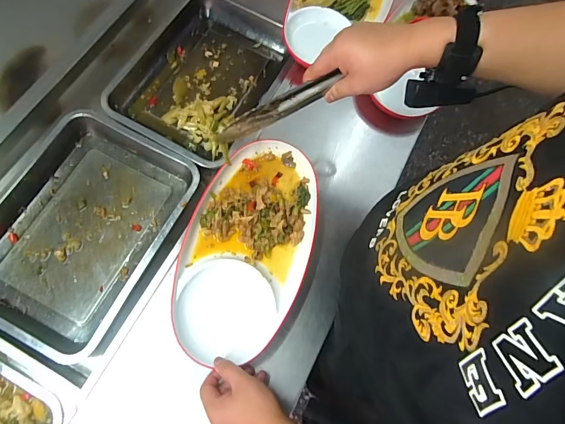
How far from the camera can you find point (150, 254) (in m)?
0.52

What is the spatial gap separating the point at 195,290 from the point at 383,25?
0.41 meters

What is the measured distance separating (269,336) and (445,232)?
0.29 m

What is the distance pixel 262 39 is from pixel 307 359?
61.4cm

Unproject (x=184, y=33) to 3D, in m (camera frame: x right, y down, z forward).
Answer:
(-0.207, -0.372, 0.721)

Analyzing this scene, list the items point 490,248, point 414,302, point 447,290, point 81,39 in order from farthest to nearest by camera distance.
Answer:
point 81,39 > point 414,302 > point 447,290 > point 490,248

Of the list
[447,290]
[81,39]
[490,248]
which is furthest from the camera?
[81,39]

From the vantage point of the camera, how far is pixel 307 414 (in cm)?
43.2

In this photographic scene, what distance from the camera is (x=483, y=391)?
8.00 inches

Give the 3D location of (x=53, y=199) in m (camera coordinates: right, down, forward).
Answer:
(-0.394, -0.021, 0.576)

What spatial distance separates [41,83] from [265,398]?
0.63 metres

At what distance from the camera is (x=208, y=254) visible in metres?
0.52

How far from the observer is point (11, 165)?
1.878 ft

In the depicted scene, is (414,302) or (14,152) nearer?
(414,302)

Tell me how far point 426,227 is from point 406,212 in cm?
4.2

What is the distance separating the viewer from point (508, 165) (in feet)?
0.85

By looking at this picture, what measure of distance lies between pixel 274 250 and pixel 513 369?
1.209ft

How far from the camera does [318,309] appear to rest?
1.775 feet

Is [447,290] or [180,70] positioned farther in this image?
[180,70]

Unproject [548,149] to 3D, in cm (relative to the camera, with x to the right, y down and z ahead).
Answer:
(16.8, -3.9, 23.7)

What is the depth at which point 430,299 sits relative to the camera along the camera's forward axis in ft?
0.92

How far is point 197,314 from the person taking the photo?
1.597ft

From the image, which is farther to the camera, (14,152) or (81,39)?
(81,39)
